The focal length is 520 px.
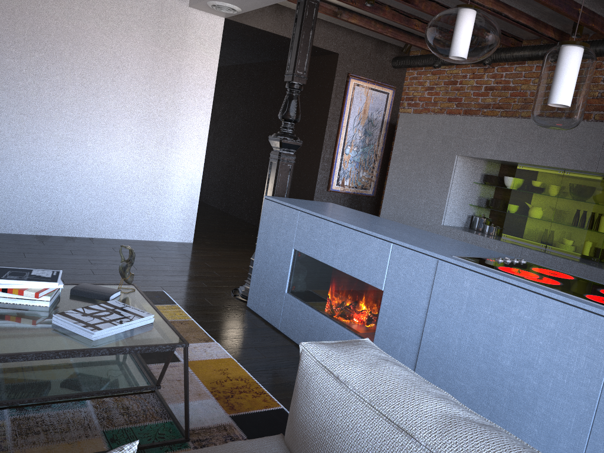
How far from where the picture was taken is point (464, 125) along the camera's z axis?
516cm

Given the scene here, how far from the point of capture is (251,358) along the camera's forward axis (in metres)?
2.96

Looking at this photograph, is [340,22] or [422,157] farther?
[340,22]

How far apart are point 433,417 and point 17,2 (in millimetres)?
4889

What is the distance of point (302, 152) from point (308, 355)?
5.52 meters

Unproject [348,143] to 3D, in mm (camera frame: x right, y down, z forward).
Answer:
(591, -1087, 6588)

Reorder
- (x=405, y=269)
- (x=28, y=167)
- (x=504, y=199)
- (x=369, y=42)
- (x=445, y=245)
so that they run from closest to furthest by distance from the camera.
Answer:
1. (x=405, y=269)
2. (x=445, y=245)
3. (x=28, y=167)
4. (x=504, y=199)
5. (x=369, y=42)

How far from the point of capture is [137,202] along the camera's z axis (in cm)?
539

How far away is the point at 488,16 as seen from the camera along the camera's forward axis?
244cm

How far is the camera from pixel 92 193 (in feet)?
16.8

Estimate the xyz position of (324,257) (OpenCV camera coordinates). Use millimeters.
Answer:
(134, 162, 3079)

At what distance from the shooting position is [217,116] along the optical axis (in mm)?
9186

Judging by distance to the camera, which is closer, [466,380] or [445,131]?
[466,380]

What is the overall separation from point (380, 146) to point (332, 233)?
4.08 meters

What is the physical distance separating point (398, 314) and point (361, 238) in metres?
0.48

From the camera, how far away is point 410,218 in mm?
5693

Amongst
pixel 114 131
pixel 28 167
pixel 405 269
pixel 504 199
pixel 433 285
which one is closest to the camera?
pixel 433 285

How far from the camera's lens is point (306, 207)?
11.0ft

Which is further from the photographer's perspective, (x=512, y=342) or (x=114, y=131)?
(x=114, y=131)

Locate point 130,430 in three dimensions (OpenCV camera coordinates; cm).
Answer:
(-67, 79, 205)

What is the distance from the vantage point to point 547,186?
15.6 feet

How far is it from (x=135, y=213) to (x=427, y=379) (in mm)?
3894

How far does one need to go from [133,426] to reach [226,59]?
7182 millimetres
